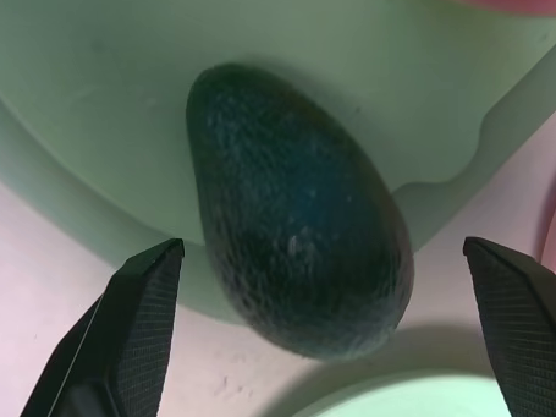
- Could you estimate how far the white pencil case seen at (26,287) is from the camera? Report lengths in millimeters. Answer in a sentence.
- I'd need a view that shows the white pencil case, and this one doesn't.
- Find the depth of the surface at (31,76). Report lengths in millimeters. Tell me briefly.
- 156 millimetres from the camera.
